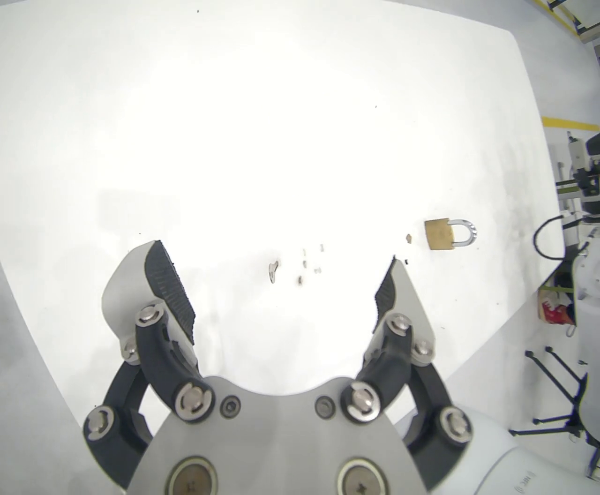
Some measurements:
Can you tell how far the surface at <67, 436> is from the camera? Report lengths in cm. Looking through the camera, the surface at <67, 436> is about 17.1 centimeters away.
How far apart, point to point, are the surface at <341, 84> and the pale grey plate located at <281, 436>? Report lengths in cm. Straight-line distance, the surface at <341, 84> to the pale grey plate located at <281, 436>: 34.7 centimeters.
What distance is the pale grey plate located at <281, 436> from the camera at? Report lengths in cm. The camera sees the pale grey plate located at <281, 436> at a depth of 5.2 centimeters.
How far apart, point to point, are the surface at <67, 436> and the surface at <415, 88>? Report lengths in cm. A string stretched from the surface at <67, 436> to the surface at <415, 88> would measure 58.4 centimeters.
Can you tell if the surface at <341, 84> is more than 10 centimeters away from the camera? yes
How far is it from the surface at <149, 280> over to the surface at <311, 66>? Report lengths in cm. The Euclidean distance from the surface at <149, 280> to the surface at <311, 66> measures 29.9 centimeters.
